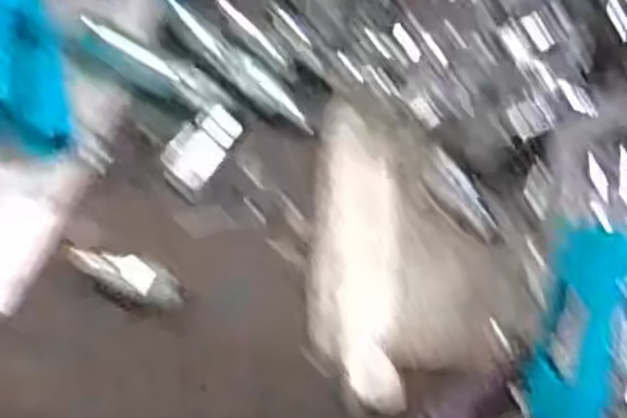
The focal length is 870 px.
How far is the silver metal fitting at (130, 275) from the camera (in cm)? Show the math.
Opposite edges: (67, 260), (179, 281)
Real size ≈ 6.1 cm
Size in the image = √((179 - 67)² + (281 - 260)²) = 114 px
Depth = focal length · real size / size in the image = 870 · 6.1 / 114 = 46.6 cm
